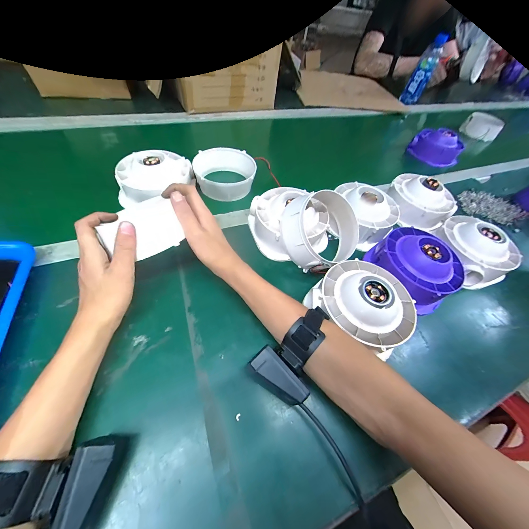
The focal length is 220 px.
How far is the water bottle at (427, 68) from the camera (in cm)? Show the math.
Edge pixels: (445, 32), (405, 104)
True size ≈ 33.1 cm
Size in the image = √((445 − 405)² + (104 − 32)²) = 82 px
Distance from the camera = focal length × true size / size in the image = 220 × 33.1 / 82 = 88.8 cm
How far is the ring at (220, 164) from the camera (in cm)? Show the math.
Edge pixels: (192, 168), (256, 168)
True size ≈ 13.5 cm
Size in the image = 256 − 192 = 64 px
Distance from the camera = focal length × true size / size in the image = 220 × 13.5 / 64 = 46.4 cm
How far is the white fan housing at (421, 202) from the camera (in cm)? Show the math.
Edge pixels: (390, 196), (453, 197)
True size ≈ 14.1 cm
Size in the image = √((453 − 390)² + (197 − 196)²) = 63 px
Distance from the camera = focal length × true size / size in the image = 220 × 14.1 / 63 = 49.2 cm
